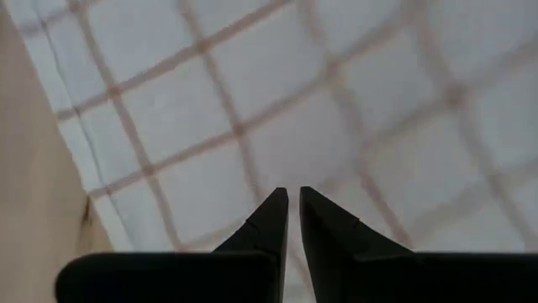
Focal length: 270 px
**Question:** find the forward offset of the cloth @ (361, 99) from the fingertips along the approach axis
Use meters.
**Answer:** 0.057 meters

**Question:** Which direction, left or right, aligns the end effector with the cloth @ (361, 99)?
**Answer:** right

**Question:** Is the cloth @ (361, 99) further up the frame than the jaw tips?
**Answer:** yes

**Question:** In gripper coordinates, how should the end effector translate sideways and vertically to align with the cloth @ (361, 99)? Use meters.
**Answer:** right: 0.040 meters; up: 0.032 meters

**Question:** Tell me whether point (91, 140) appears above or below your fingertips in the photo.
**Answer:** above

